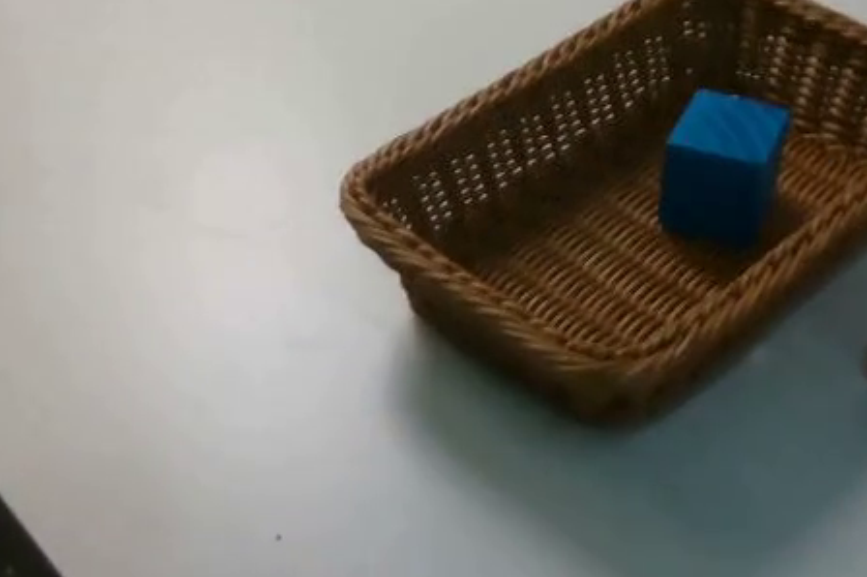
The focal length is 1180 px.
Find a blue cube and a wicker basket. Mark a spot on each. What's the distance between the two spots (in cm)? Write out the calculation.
Blue cube: pixel (724, 146), depth ≈ 57.0 cm
Wicker basket: pixel (509, 210), depth ≈ 62.2 cm
Gap in the image plane ≈ 10.6 cm
Depth gap = 62.2 - 57.0 = 5.2 cm
Straight-line distance = sqrt(gap in the image plane^2 + depth gap^2) = sqrt(10.6^2 + 5.2^2) = 11.8 cm
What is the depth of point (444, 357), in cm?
57.1
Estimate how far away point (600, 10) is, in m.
0.774
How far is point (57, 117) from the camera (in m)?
0.699
